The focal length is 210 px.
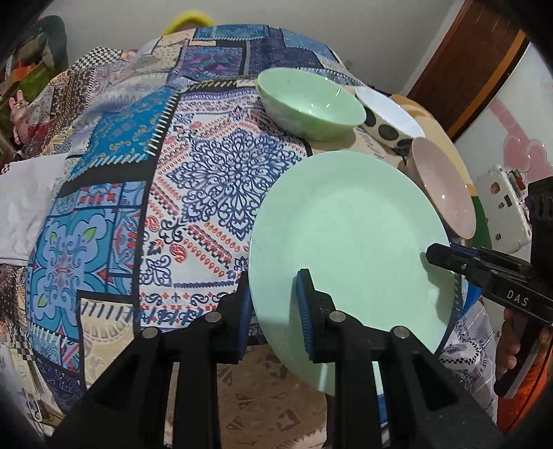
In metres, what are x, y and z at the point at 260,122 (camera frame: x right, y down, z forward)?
(-0.020, -0.125, 0.243)

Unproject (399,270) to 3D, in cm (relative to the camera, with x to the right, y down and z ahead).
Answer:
(9.8, 3.8, 14.7)

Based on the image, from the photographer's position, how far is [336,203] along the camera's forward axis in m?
0.152

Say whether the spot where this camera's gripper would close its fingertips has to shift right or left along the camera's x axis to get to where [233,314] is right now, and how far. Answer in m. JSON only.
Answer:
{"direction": "left", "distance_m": 0.018}

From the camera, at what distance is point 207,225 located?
17.8cm

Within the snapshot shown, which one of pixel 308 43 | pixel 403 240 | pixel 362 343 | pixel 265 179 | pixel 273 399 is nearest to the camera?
pixel 362 343

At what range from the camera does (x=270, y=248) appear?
11.8 centimetres

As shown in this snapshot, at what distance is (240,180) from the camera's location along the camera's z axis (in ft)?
0.659

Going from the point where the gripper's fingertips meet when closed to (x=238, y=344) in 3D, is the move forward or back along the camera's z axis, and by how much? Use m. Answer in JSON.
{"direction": "back", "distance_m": 0.062}

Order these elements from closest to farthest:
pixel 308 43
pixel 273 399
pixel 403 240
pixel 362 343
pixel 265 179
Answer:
pixel 362 343 < pixel 273 399 < pixel 403 240 < pixel 265 179 < pixel 308 43

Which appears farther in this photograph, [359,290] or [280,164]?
[280,164]

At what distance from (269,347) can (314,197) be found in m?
0.114

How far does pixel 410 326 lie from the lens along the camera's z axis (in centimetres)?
12.5

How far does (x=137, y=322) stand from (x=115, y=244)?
7.2 centimetres

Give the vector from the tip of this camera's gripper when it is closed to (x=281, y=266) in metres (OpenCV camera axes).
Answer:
(0.003, -0.011, -0.013)

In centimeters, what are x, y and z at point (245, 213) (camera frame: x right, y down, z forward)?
(-2.7, -0.9, 18.6)

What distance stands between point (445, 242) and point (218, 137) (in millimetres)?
270

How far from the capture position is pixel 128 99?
32.9 cm

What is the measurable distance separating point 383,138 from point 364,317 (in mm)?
267

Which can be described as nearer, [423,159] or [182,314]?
[182,314]

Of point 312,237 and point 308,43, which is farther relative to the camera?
point 308,43

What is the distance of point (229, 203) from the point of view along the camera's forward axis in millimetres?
189

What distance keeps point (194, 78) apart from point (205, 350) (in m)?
0.497

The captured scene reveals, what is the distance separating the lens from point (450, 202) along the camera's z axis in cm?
25.5

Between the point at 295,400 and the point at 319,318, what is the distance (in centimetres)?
10.4

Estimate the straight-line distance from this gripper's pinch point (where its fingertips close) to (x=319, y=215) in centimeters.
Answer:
5.2

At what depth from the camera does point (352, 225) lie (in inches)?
5.95
